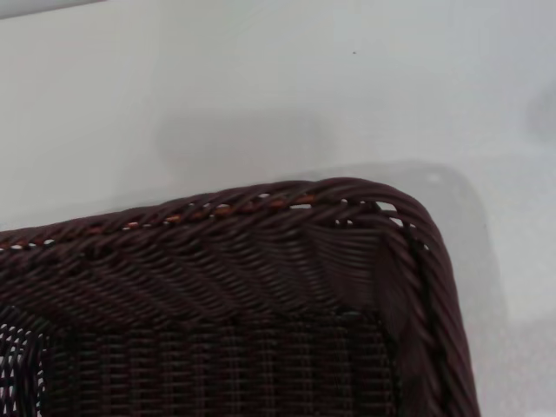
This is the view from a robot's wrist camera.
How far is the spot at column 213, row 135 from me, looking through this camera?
Roughly 35.7 cm.
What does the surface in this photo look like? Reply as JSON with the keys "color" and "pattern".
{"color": "white", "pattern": "plain"}
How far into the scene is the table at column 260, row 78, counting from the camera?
35.5 cm.
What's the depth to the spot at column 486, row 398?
27.2 cm, roughly.
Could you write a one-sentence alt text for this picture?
A dark brown woven basket, seen partly from above, sits on a plain pale surface.
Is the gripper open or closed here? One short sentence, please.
No gripper can be seen in this photo, so I can't tell whether it's open or closed.
